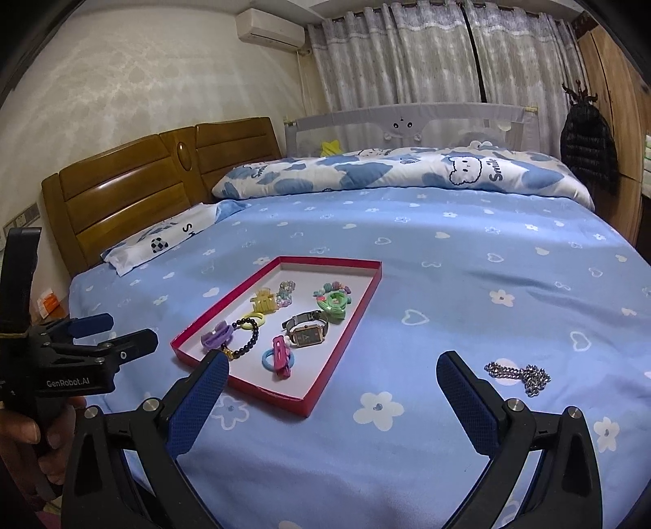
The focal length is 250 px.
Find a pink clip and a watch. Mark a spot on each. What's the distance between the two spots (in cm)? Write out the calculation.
Pink clip: pixel (281, 357), depth ≈ 26.5 cm
Watch: pixel (310, 335), depth ≈ 29.2 cm
Gap in the image plane ≈ 3.7 cm
Depth gap = 29.2 - 26.5 = 2.7 cm
Total distance = √(gap in the image plane² + depth gap²) = √(3.7² + 2.7²) = 4.6 cm
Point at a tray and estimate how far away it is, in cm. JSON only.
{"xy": [295, 388], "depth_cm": 23.8}
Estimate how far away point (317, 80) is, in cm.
199.1
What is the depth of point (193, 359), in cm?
25.4
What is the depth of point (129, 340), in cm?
13.0
